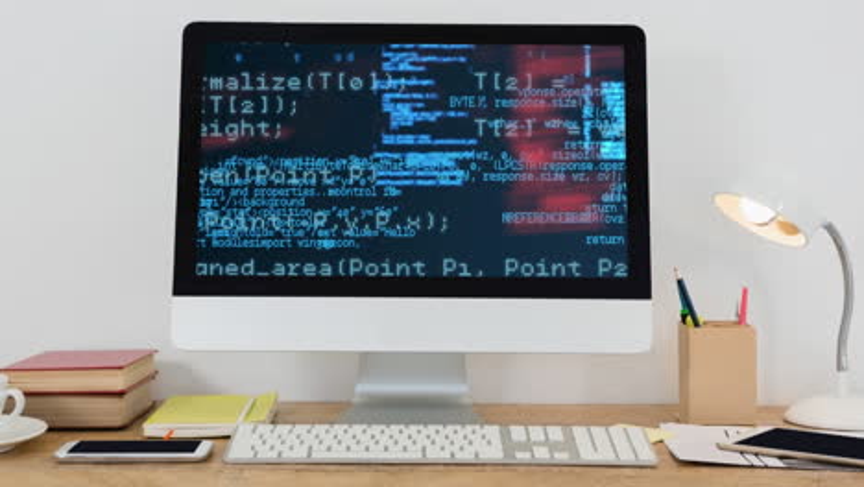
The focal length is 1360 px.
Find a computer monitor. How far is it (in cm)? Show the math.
Position in the image: (412, 192)
Endpoints: (180, 192), (645, 196)
Apparent size = sqrt((645 - 180)^2 + (196 - 192)^2) = 465 px
True size: about 50.3 cm
Distance = focal length * true size / apparent size = 1360 * 50.3 / 465 = 147.1 cm
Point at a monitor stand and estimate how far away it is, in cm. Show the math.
Position in the image: (412, 390)
Endpoints: (355, 390), (468, 390)
Apparent size = 468 - 355 = 113 px
True size: about 12.5 cm
Distance = focal length * true size / apparent size = 1360 * 12.5 / 113 = 150.4 cm
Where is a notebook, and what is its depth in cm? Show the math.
Position in the image: (209, 414)
Endpoints: (144, 423), (276, 404)
Apparent size = sqrt((276 - 144)^2 + (423 - 404)^2) = 133 px
True size: about 14.4 cm
Distance = focal length * true size / apparent size = 1360 * 14.4 / 133 = 147.2 cm
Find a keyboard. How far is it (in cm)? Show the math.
Position in the image: (436, 443)
Endpoints: (229, 443), (650, 447)
Apparent size = sqrt((650 - 229)^2 + (447 - 443)^2) = 421 px
True size: about 41.6 cm
Distance = focal length * true size / apparent size = 1360 * 41.6 / 421 = 134.4 cm
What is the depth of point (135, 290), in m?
1.665
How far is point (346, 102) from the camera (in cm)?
148.5
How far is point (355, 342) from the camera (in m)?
1.447
